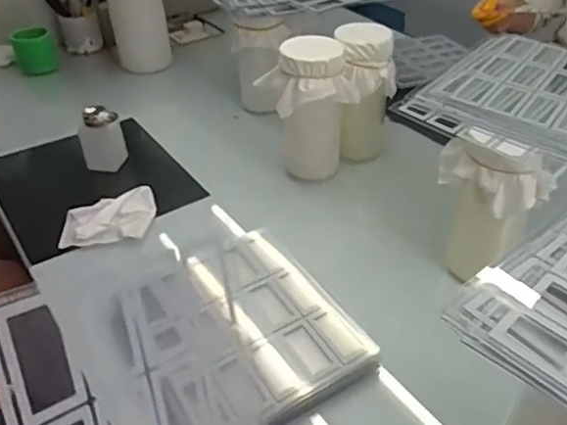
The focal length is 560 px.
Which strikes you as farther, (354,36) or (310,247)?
(310,247)

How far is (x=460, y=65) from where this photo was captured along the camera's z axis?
77.8 centimetres

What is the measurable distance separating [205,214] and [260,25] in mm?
385

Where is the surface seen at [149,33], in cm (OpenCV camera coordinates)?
(-30.6, -40.9, 129.4)

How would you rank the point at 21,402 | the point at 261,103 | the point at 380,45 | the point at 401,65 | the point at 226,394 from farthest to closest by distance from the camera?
the point at 401,65
the point at 261,103
the point at 380,45
the point at 226,394
the point at 21,402

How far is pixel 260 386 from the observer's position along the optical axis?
0.60 m

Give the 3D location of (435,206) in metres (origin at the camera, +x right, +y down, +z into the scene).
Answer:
(0.285, -0.012, 1.028)

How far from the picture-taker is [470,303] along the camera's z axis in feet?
1.26

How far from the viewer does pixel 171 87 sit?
1.24 metres

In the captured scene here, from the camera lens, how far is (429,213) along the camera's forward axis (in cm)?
103.1

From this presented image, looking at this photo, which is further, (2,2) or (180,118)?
(2,2)

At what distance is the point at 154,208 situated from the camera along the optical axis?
90.5 centimetres

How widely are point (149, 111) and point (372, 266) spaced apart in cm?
56.7

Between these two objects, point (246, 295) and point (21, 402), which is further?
point (246, 295)

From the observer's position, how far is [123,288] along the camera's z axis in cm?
71.4

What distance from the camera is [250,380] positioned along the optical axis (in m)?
0.61

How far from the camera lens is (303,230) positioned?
40.12 inches

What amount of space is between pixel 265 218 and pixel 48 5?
33.33 inches

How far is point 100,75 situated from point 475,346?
3.938ft

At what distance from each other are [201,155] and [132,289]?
0.40 m

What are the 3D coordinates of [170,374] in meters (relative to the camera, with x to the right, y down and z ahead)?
(-0.122, 0.176, 0.612)

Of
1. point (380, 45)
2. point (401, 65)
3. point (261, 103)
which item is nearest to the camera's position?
point (380, 45)

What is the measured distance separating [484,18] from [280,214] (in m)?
0.58
